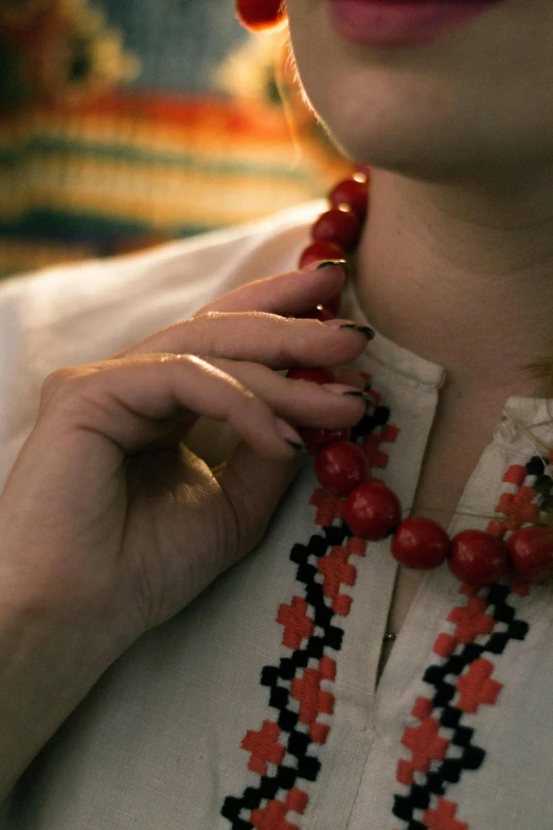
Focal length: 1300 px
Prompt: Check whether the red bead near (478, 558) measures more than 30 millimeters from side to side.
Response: No

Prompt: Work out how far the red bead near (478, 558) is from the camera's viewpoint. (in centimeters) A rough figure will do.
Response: Depth: 38 centimeters.

